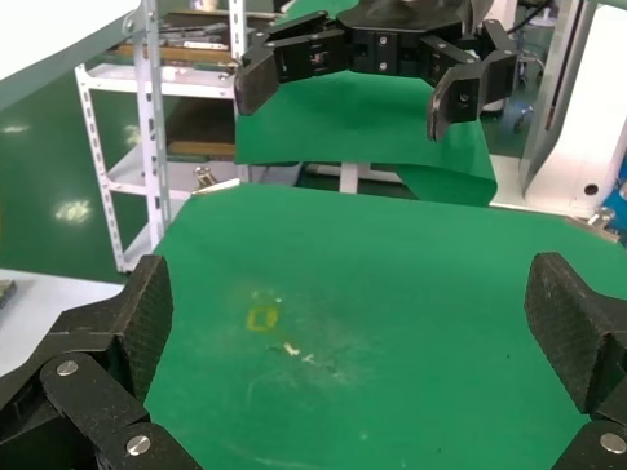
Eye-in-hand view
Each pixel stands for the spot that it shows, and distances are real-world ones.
As the crow flies, the spot at 76,240 to the spot at 207,411 is 150 cm.
The scene depth at the spot at 70,172 is 214 cm.
The camera is separated from the spot at 614,29 by 157 cm.
Of the two, the spot at 189,364 and the spot at 78,395, the farther is the spot at 189,364.
Straight-line distance, the spot at 577,58 to the spot at 70,172: 180 cm.
The depth of the spot at 577,58 is 167 cm.
